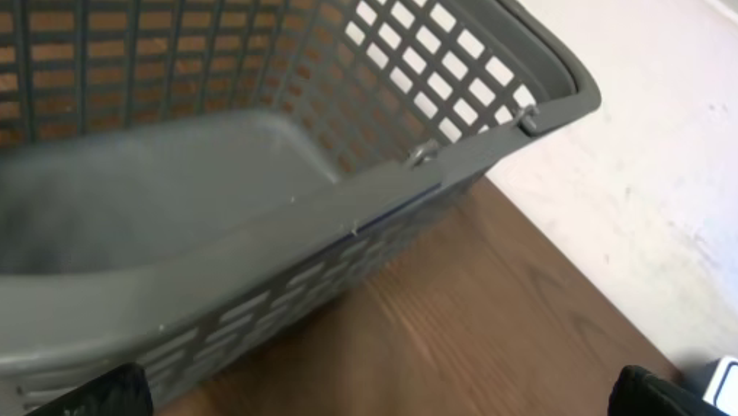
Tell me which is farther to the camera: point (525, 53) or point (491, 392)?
point (491, 392)

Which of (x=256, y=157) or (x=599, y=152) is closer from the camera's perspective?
(x=256, y=157)

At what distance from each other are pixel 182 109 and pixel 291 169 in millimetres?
119

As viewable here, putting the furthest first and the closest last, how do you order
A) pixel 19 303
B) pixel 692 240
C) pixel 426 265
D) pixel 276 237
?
pixel 692 240
pixel 426 265
pixel 276 237
pixel 19 303

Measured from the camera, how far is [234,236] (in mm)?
128

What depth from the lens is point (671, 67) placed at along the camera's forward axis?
1.861ft

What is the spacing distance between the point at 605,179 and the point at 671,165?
83 millimetres

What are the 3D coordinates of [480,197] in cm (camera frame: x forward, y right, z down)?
(70.2, 16.6, -1.6)

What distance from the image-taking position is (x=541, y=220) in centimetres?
72.5

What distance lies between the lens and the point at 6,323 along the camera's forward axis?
9.0 cm

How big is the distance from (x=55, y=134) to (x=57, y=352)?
365mm

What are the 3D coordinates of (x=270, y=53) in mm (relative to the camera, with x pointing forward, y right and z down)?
(484, -99, -156)

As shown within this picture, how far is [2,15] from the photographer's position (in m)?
0.31

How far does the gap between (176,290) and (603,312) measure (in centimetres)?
68.0

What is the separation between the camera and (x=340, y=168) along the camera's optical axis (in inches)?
20.42

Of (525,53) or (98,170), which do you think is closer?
(525,53)

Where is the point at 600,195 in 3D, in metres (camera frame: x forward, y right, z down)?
(0.660, 0.329, -0.017)

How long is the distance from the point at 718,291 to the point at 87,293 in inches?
28.55

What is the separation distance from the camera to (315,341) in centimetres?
42.2

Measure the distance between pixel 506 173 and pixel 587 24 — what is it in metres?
0.24

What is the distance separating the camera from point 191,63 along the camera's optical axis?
429 millimetres

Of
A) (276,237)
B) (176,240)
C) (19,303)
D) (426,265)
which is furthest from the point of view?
(426,265)

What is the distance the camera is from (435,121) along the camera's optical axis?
16.83 inches
